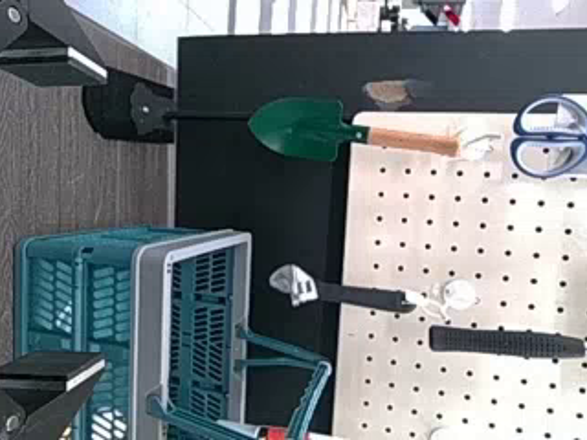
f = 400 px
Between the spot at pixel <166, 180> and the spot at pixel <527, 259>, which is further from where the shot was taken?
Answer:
spot at pixel <166, 180>
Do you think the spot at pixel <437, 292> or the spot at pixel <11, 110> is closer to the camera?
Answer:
spot at pixel <11, 110>
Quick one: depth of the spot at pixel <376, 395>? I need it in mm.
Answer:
519
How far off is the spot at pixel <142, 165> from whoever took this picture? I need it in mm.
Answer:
530
